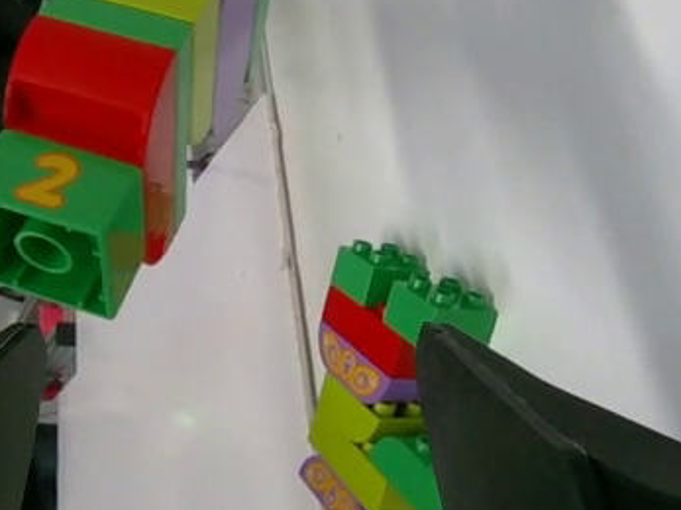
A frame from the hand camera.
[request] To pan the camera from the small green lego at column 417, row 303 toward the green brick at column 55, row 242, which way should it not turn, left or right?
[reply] right
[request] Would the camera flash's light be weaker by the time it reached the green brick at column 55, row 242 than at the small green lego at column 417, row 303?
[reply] no
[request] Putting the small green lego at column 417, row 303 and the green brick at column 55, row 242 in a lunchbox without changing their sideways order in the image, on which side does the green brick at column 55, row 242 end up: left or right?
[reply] left
